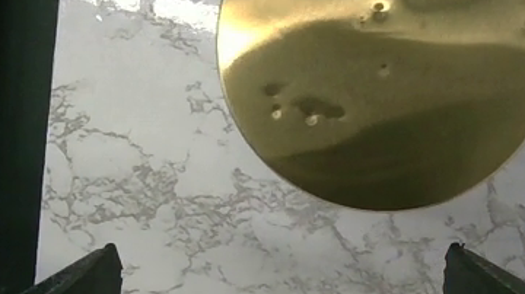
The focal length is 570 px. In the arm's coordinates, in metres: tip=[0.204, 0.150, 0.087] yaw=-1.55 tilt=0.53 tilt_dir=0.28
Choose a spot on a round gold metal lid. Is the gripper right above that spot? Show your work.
Round gold metal lid: pixel (388, 44)
Spot straight below the gripper: (312, 173)
Offset right in the image ≈ 0.025 m
Offset up in the image ≈ 0.056 m
Image right, in the arm's axes = (cos(yaw), sin(yaw)) = (cos(-1.55), sin(-1.55)) = (0.021, -1.000)
Image up, in the arm's axes = (-sin(yaw), cos(yaw)) = (1.000, 0.021)
Move = offset right × image right + offset up × image up = 0.025 × (0.021, -1.000) + 0.056 × (1.000, 0.021) = (0.057, -0.024) m
Goal = tip + move = (0.204, 0.150) + (0.057, -0.024) = (0.261, 0.126) m
Length of the move = √(0.057² + (-0.024)²) = 0.062 m
Lined up (within 0.02 m)? 0.062 ≥ 0.02, so no
